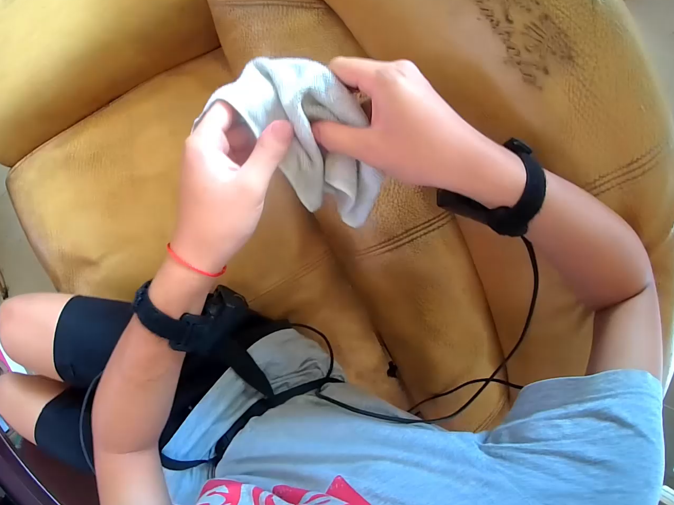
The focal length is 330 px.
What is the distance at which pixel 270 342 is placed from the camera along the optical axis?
444mm

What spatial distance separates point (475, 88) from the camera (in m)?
0.269

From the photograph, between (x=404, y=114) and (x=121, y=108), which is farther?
(x=121, y=108)

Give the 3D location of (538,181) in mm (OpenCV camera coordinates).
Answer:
(146, -46, 196)

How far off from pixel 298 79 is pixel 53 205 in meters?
0.528

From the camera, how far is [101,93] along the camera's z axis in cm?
43.9

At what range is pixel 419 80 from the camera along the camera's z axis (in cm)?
19.5

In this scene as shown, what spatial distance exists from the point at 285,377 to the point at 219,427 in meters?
0.117

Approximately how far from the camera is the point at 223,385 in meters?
0.382

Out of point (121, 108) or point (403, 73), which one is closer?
point (403, 73)

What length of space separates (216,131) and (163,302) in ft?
0.432

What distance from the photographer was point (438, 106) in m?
0.194

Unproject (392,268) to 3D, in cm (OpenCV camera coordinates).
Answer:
(8.6, 2.5, 49.3)

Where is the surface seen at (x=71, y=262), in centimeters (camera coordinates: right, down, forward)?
(-47.9, 2.8, 45.0)

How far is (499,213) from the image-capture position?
0.722 feet

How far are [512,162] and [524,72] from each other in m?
0.113

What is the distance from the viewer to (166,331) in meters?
0.223

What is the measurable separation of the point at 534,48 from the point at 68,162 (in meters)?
0.702

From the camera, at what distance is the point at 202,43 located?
0.500 m

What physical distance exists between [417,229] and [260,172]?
300 mm
